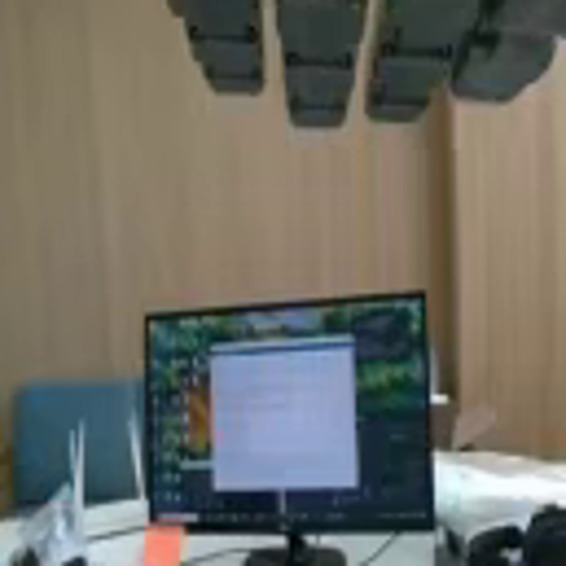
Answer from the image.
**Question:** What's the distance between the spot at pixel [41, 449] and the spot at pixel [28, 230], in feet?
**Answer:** 2.6 feet

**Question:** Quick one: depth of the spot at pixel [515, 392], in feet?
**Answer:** 8.4 feet

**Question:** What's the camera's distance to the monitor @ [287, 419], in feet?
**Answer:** 3.7 feet

